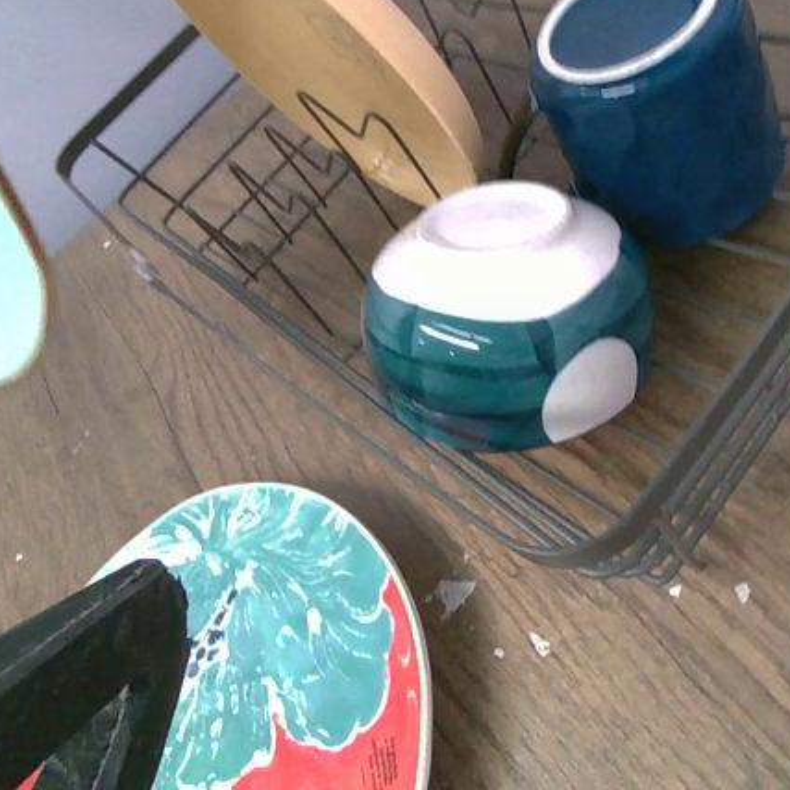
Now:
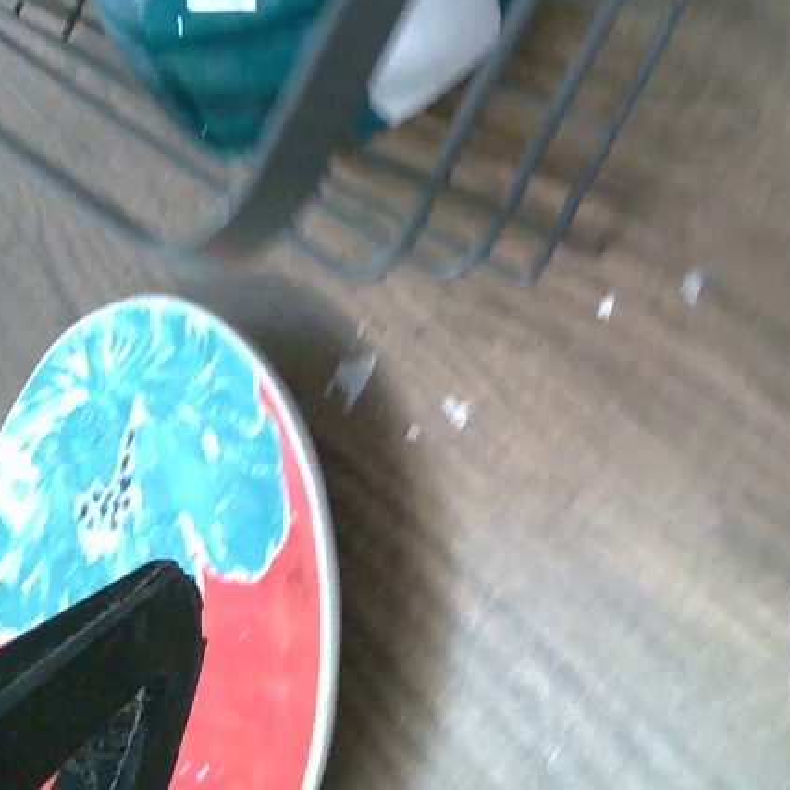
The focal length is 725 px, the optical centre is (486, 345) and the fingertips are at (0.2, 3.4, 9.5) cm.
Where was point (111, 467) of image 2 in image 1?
[205, 617]
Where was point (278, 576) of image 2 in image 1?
[360, 752]
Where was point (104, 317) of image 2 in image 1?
[244, 490]
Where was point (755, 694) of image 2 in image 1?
out of view
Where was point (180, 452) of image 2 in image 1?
[280, 620]
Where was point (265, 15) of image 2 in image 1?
[504, 362]
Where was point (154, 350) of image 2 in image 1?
[283, 529]
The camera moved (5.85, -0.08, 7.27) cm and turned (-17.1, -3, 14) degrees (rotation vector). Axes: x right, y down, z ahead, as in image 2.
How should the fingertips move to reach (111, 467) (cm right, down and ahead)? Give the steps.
Match in image 1: (205, 617)
Lens distortion: small
With the camera's turn undone = (205, 617) rotated by (17.1, 3, -14) degrees = (308, 437)
Disparity in x = 308 - 111 = 197 px
Pixels from centre = 308 - 486 = -178 px
Depth = (focal length * move right - pixels from centre * move ahead) / disparity = (725 * 5.85 - (-178) * 7.27) / 197 = (4241.25 - (-1294.06)) / 197 = 5535.31 / 197 = 28.1 cm
Right of the camera ≈ -14.7 cm
Down from the camera ≈ 4.8 cm
From the fingertips = (right, down, depth) - fingertips = (-14.7, 4.8, 28.1) - (0.2, 3.4, 9.5) = (-14.9, 1.4, 18.6) cm
Is that point where the fingertips would close? no
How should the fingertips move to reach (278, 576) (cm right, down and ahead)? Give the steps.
Match in image 1: (360, 752)
Lens distortion: small
With the camera's turn undone = (360, 752) rotated by (17.1, 3, -14) degrees = (476, 514)
Disparity in x = 476 - 278 = 198 px
Pixels from centre = 476 - 486 = -10 px
Depth = (focal length * move right - pixels from centre * move ahead) / disparity = (725 * 5.85 - (-10) * 7.27) / 198 = (4241.25 - (-72.7)) / 198 = 4313.95 / 198 = 21.8 cm
Right of the camera = (x - centre x) * depth / focal length = (278 - 486) * 21.8 / 725 = -6.3 cm
Down from the camera = (y - centre y) * depth / focal length = (576 - 345) * 21.8 / 725 = 6.9 cm
From the fingertips = (right, down, depth) - fingertips = (-6.3, 6.9, 21.8) - (0.2, 3.4, 9.5) = (-6.5, 3.5, 12.3) cm
Is that point where the fingertips would close? no
